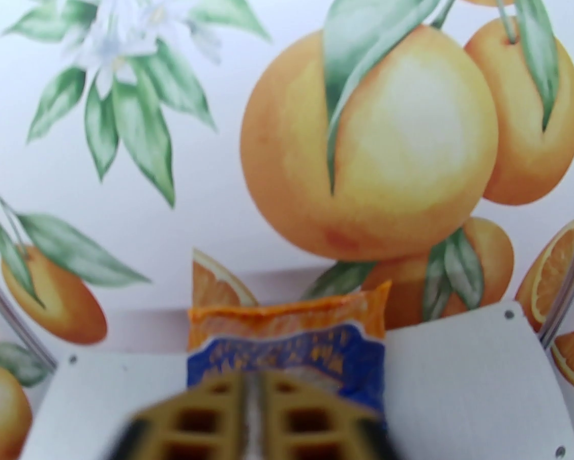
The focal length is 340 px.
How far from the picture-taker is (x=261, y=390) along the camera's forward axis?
7.6 centimetres

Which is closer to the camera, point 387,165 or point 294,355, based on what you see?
point 294,355

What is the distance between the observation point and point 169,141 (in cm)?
36.1

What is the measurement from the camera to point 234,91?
32.9cm

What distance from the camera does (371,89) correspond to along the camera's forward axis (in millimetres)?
321

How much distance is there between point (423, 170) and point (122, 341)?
0.598 m

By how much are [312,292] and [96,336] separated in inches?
17.69

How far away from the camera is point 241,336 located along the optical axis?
259 mm

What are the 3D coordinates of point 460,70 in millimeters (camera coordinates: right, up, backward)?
(194, 169, -298)

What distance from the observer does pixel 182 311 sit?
0.515m

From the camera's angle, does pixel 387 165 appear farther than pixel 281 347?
Yes

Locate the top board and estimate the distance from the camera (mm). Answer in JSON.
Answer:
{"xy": [116, 406], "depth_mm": 255}

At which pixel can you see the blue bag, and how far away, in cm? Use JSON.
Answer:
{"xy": [295, 345], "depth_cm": 23.7}

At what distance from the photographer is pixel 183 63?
311 mm

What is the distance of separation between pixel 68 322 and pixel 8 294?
0.588 feet

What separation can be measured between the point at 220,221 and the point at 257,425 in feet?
1.200

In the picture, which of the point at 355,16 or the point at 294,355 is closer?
the point at 294,355

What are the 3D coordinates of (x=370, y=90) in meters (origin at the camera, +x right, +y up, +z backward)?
(0.089, 0.142, -0.322)

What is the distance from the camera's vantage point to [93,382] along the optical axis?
27.8cm
